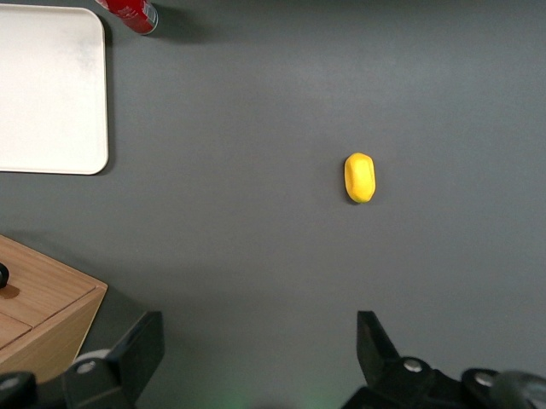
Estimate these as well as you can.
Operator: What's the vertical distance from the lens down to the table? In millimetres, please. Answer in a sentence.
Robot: It's 564 mm up.
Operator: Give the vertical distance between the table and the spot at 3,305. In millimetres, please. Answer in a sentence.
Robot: Its height is 136 mm.
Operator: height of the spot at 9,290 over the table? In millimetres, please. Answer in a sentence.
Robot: It's 108 mm up.
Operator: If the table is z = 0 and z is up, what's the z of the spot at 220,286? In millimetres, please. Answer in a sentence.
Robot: It's 0 mm up.
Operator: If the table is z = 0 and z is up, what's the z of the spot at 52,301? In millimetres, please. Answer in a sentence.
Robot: It's 94 mm up.
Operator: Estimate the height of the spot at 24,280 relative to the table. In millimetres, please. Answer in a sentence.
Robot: It's 77 mm up.
